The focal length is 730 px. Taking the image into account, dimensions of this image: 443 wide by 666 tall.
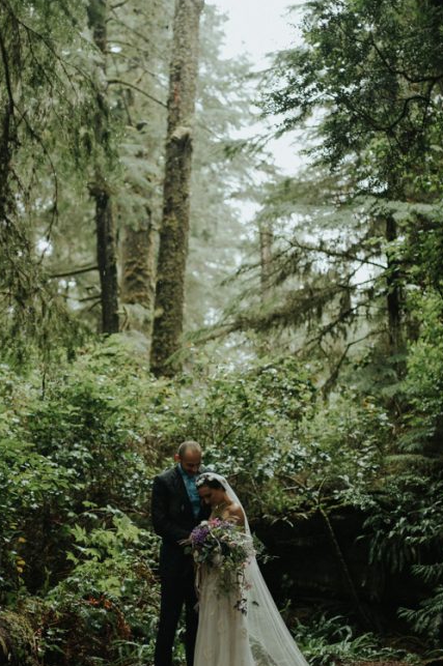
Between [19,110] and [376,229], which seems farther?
[376,229]

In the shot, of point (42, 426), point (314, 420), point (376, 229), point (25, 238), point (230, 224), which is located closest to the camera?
point (25, 238)

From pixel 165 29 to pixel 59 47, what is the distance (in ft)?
31.7

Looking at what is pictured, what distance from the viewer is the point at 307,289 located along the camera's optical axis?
12833 mm

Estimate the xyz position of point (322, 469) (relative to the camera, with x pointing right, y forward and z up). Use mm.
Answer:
(1349, 9887, -1843)

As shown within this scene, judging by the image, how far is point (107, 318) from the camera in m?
13.4

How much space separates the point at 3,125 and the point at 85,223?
10826 mm

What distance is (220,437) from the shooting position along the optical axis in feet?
32.5

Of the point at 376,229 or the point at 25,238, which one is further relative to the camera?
the point at 376,229

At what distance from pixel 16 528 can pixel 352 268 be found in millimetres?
7687

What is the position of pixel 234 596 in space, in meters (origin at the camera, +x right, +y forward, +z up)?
(0.11, 6.08, -2.20)

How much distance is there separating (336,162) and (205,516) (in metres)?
3.42

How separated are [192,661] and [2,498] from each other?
231 cm

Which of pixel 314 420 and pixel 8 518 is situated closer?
pixel 8 518

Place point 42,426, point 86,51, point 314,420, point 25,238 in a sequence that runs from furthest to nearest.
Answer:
1. point 314,420
2. point 42,426
3. point 86,51
4. point 25,238

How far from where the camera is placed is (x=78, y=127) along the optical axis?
21.0 ft

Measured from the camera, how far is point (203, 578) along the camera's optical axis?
6.18m

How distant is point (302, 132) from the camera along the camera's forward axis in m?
14.3

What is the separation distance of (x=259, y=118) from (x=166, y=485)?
355 cm

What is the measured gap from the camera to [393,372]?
11.1 metres

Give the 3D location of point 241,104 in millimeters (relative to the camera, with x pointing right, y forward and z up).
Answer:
(544, 20832, 6446)

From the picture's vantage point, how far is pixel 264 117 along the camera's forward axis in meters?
6.83

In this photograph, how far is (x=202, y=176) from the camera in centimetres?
2174
